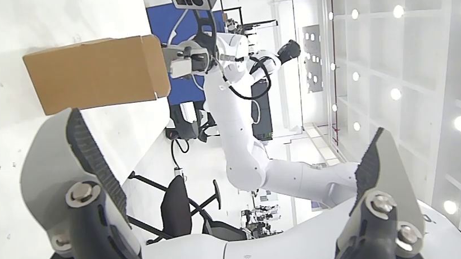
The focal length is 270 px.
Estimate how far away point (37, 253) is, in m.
0.305
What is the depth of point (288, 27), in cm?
678.0
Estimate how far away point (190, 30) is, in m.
1.693
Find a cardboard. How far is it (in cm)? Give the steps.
Location: (110, 71)
Edge pixels: (32, 83), (165, 64)
Apparent size = √((165 - 32)² + (83 - 64)²) = 134 px
True size ≈ 17.2 cm
Distance from the camera = focal length · true size / apparent size = 270 · 17.2 / 134 = 34.7 cm
